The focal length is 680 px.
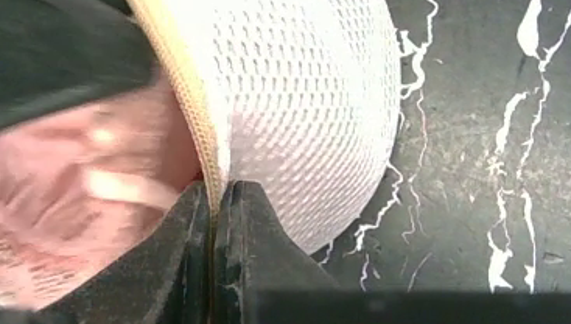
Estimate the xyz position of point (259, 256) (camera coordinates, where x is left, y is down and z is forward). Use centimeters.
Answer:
(0.4, 1.3, 9.8)

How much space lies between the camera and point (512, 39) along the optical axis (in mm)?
285

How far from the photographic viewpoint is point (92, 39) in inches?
5.04

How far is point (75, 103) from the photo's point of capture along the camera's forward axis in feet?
0.43

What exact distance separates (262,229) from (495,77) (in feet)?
0.66

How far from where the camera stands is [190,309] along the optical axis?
106 mm

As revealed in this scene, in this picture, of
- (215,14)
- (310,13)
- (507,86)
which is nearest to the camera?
(215,14)

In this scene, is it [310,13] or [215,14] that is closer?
[215,14]

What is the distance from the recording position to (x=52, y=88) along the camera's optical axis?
0.423 feet

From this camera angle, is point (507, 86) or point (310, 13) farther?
point (507, 86)

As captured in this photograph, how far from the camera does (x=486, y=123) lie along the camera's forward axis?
28.5cm

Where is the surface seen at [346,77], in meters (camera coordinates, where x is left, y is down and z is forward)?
(-0.017, -0.024, 0.191)

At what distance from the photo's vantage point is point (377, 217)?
0.950 ft

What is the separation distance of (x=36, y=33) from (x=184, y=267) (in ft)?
0.18

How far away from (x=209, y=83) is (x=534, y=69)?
18.6cm

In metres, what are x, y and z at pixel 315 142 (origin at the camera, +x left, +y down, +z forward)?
(-0.008, -0.005, 0.182)

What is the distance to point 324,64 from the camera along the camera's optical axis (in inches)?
7.08

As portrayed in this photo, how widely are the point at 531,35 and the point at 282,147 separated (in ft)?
0.53

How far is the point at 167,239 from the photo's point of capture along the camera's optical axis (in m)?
0.11

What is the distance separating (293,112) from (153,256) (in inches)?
3.14

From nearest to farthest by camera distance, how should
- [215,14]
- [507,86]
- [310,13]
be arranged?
[215,14]
[310,13]
[507,86]

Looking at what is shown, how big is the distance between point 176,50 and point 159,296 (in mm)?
65
